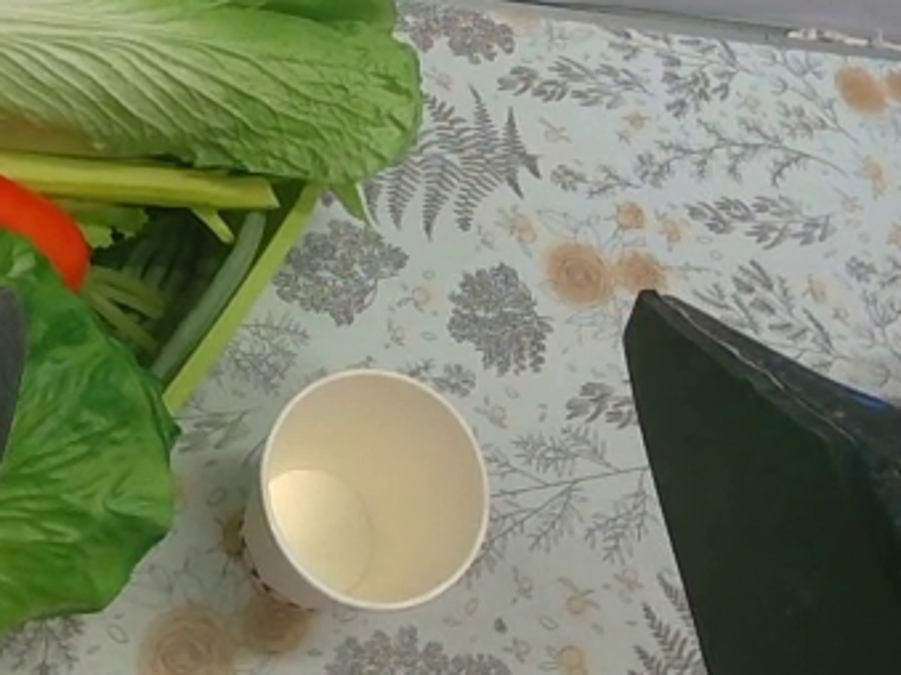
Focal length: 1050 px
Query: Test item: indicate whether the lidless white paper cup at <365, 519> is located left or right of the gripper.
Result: right
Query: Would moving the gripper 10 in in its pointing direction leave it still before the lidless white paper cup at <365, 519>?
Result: no
